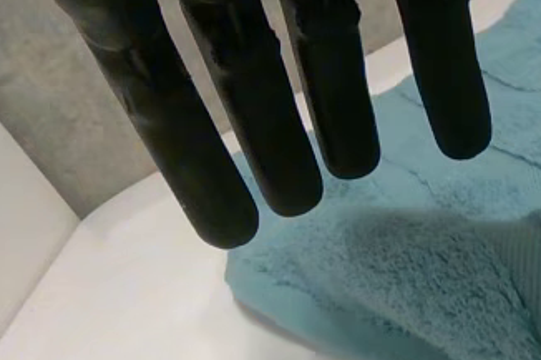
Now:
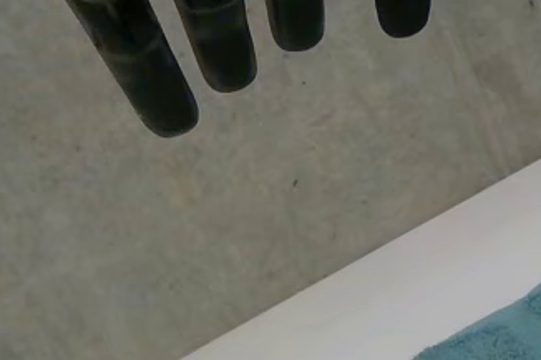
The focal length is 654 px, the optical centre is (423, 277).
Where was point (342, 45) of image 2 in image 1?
out of view
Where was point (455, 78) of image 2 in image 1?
out of view
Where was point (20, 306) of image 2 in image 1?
[67, 69]
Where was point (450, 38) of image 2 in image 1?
out of view
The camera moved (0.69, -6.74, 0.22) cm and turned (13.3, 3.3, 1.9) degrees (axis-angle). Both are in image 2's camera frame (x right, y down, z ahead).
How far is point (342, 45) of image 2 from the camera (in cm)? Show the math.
Same point in image 1: out of view, so can't triangulate
Depth by eye ~ 64.1 cm
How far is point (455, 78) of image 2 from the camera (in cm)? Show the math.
Same point in image 1: out of view, so can't triangulate
Depth by eye ~ 68.0 cm
